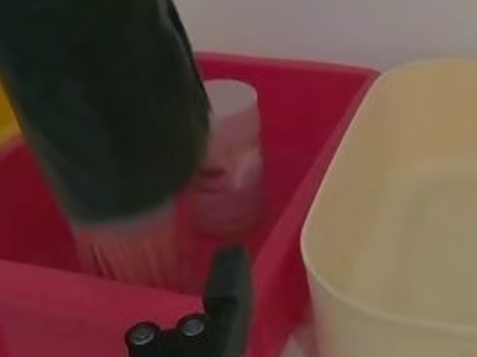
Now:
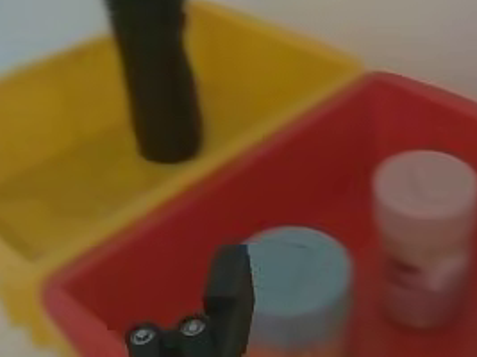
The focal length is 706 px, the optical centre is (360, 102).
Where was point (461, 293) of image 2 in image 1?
[260, 191]
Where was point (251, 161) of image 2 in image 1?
hidden
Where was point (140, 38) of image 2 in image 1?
out of view
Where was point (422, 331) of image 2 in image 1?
[235, 233]
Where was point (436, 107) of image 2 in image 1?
[204, 65]
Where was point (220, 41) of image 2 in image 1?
out of view
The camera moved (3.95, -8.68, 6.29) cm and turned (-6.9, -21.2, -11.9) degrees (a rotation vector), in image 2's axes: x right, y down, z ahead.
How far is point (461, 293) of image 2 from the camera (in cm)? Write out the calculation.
Same point in image 1: (260, 191)
Lens distortion: small
With the camera's turn undone = (260, 191) rotated by (6.9, 21.2, 11.9) degrees = (515, 111)
Parallax in y = 111 - 293 = -182 px
Pixels from centre = 111 - 102 = 9 px
Depth = (focal length * move down - pixels from centre * move ahead) / parallax = (706 * (-8.68) - 9 * 6.29) / (-182) = (-6128.08 - 56.61) / (-182) = -6184.69 / (-182) = 34.0 cm
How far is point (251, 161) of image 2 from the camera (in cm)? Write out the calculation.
Same point in image 1: hidden, so can't triangulate
Depth by eye ~ 36.0 cm
